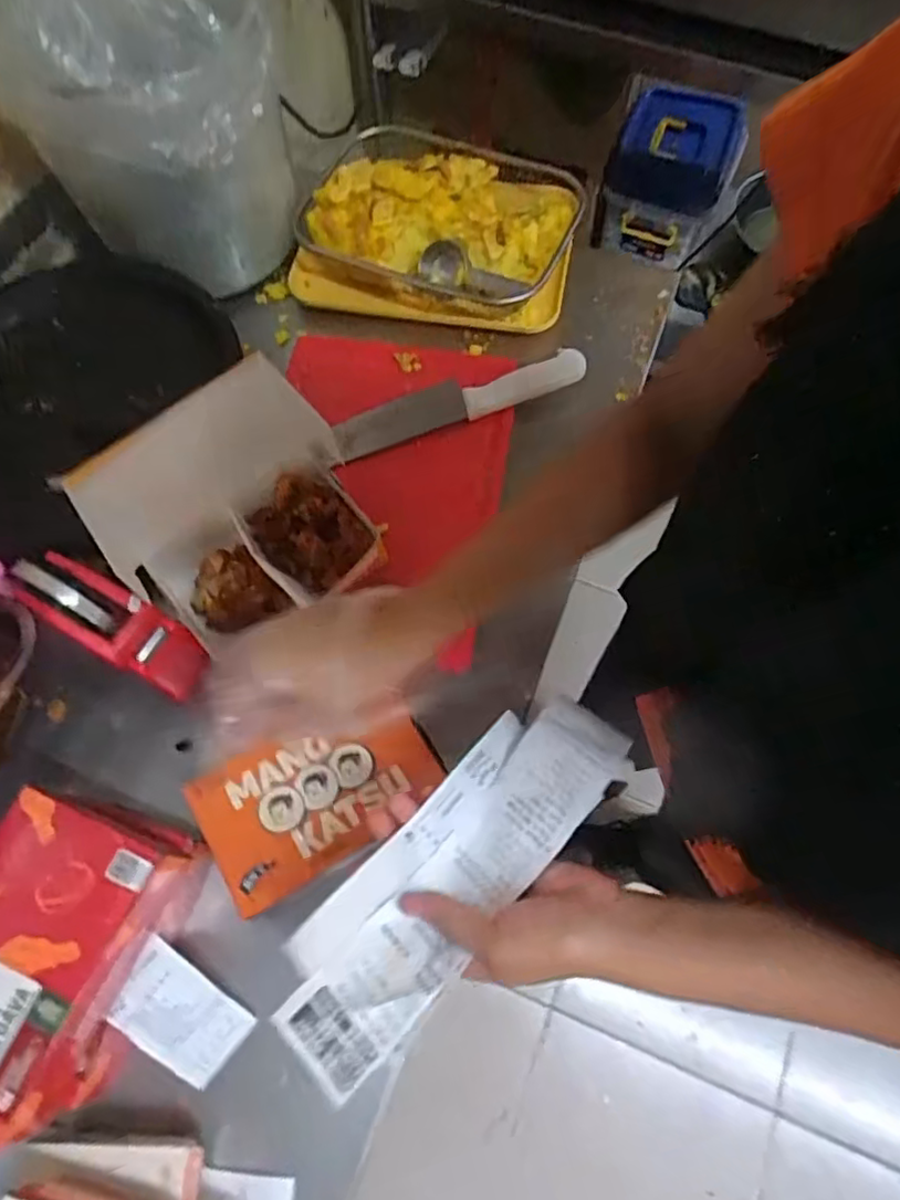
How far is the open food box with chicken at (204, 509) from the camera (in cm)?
56.0
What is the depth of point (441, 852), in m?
0.374
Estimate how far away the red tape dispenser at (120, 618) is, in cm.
57.1
